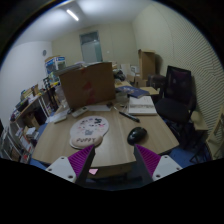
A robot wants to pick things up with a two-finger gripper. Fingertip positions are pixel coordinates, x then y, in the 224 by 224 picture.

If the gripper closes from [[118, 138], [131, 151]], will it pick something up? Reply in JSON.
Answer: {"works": false, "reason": "misses"}

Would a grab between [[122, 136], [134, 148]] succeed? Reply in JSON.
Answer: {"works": false, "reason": "slips"}

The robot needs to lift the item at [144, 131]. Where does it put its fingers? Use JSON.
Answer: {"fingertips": [[127, 133], [140, 143]]}

